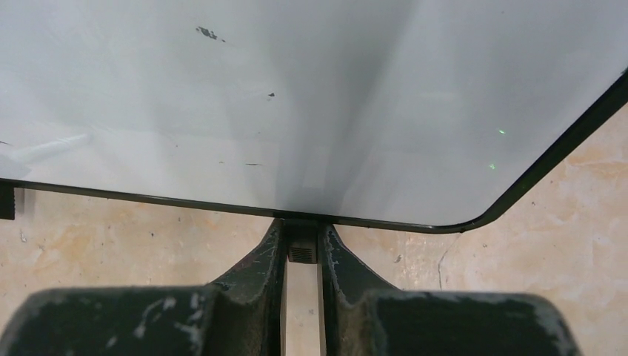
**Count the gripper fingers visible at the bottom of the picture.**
Two fingers

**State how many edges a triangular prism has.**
Nine edges

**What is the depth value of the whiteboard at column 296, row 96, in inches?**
3.5 inches

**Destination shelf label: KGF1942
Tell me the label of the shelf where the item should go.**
The item should go to the shelf labelled KGF1942.

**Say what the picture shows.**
A dark two-fingered gripper is at the edge of a pale, scuffed panel with a dark rim and a rounded corner, above a beige, marble-like surface.

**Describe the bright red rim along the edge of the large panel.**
The rim along the panel's edge is black, not red.

